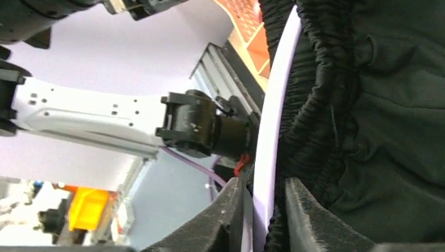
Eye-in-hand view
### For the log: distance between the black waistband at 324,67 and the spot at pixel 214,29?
64.4 cm

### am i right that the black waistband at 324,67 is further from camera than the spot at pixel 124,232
no

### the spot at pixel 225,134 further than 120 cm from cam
no

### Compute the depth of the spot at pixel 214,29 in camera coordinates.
78.2 cm

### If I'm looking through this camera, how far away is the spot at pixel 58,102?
50.7 cm

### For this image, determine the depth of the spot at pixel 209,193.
64.9 cm

